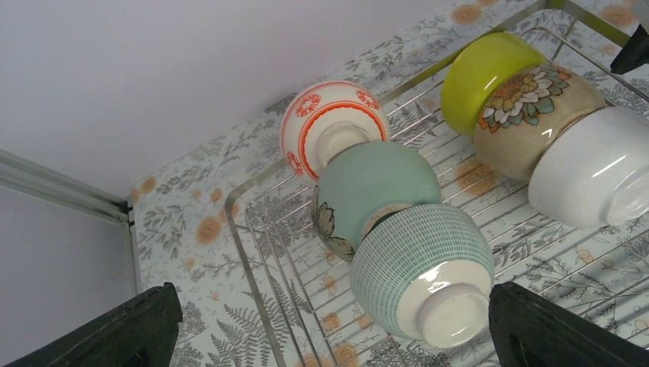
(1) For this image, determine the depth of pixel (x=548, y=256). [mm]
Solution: 336 mm
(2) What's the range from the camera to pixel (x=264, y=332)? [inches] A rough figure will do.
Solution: 16 in
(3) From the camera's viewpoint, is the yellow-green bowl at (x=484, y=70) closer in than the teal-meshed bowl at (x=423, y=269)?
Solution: Nope
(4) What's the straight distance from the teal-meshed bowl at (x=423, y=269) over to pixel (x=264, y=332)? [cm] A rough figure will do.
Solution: 26 cm
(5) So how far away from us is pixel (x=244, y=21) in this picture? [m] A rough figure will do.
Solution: 0.41 m
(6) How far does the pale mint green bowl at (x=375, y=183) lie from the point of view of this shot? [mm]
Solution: 257 mm
